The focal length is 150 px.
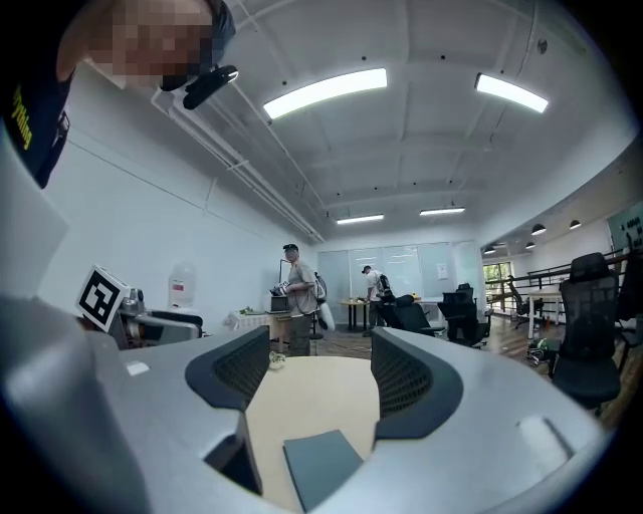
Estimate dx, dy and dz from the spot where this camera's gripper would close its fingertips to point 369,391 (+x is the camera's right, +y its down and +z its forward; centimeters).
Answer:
(19.5, 47.5, 33.8)

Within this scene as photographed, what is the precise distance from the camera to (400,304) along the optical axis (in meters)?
1.734

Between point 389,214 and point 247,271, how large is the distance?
4.420 meters

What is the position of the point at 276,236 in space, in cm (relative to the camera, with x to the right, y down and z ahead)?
(-99.5, -39.6, 337.7)

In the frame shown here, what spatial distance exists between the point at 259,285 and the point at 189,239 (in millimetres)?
1492

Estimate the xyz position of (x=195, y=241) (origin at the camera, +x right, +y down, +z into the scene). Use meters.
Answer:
(-1.547, -0.151, 1.559)

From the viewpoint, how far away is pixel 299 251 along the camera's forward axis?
4.386 meters

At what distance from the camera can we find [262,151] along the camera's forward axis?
2.018 m

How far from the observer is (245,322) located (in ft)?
5.193

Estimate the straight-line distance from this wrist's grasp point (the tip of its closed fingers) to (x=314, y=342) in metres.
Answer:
3.177

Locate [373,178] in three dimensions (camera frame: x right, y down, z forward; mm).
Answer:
(1293, -1841, 3346)

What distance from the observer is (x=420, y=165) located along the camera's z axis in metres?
2.752

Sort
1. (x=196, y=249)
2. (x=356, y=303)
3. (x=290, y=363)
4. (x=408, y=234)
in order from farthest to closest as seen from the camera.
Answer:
(x=408, y=234)
(x=356, y=303)
(x=196, y=249)
(x=290, y=363)

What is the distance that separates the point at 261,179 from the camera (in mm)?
2063

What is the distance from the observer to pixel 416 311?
166.6cm

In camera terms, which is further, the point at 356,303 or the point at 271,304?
the point at 356,303

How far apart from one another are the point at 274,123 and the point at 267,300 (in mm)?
2860

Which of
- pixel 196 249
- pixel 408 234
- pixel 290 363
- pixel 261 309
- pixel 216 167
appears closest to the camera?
pixel 290 363

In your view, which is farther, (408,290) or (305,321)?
(408,290)

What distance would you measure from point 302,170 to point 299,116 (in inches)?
44.29

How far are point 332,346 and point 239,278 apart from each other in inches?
81.07

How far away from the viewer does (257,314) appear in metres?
1.821

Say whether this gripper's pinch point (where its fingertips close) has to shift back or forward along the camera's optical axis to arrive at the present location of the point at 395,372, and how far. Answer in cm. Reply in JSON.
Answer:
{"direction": "back", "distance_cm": 5.6}

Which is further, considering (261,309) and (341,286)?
(341,286)

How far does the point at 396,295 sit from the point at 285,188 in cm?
422.0

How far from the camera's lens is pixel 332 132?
7.362 feet

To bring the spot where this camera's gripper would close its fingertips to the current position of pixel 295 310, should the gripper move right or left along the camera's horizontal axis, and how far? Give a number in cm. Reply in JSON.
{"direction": "left", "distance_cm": 28.0}
